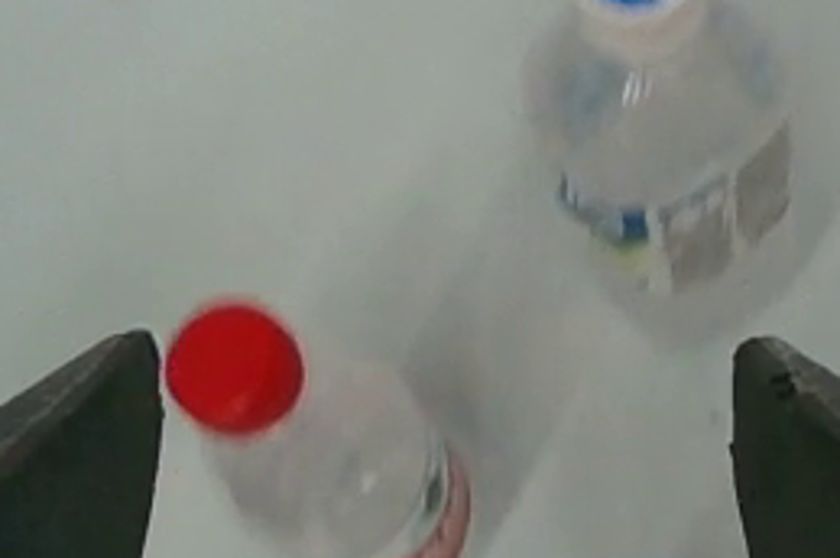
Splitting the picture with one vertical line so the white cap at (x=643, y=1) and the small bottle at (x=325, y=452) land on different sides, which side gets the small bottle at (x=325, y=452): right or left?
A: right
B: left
B: left

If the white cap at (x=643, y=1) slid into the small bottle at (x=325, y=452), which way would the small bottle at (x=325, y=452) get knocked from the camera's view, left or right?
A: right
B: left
B: left

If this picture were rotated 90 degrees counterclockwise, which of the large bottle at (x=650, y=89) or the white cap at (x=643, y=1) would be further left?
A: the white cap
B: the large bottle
A: the white cap

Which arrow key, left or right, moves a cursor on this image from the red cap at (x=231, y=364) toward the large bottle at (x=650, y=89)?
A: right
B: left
A: right

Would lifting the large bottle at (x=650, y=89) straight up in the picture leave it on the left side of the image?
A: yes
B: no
B: no

